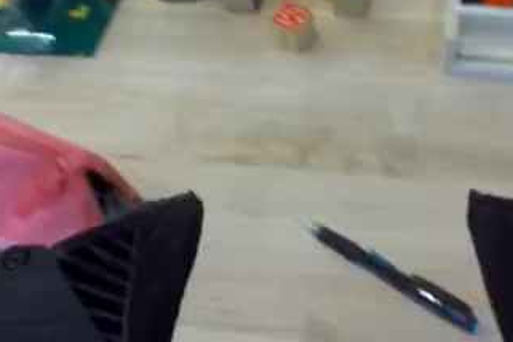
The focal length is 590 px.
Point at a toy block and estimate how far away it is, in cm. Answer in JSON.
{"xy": [294, 18], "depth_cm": 53.2}
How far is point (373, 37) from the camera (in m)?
0.554
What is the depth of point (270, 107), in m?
0.512
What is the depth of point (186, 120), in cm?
51.1
